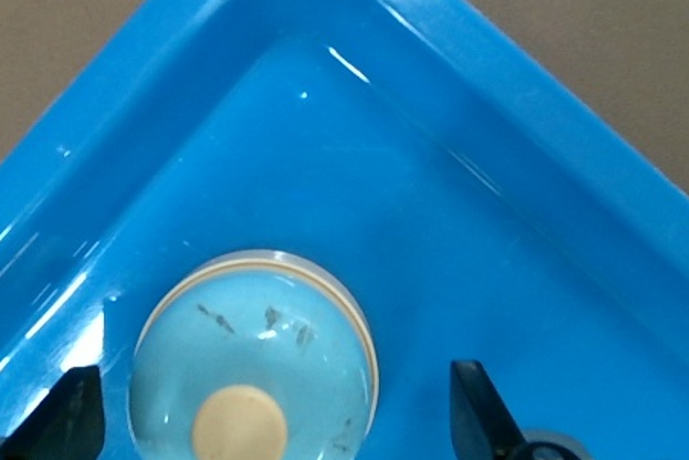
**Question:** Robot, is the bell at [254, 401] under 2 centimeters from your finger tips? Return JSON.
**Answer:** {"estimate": false}

